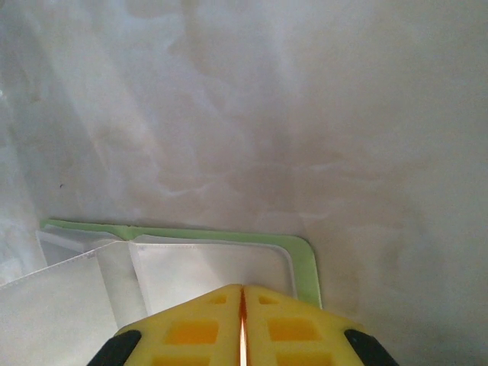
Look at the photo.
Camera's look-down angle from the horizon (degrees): 54°
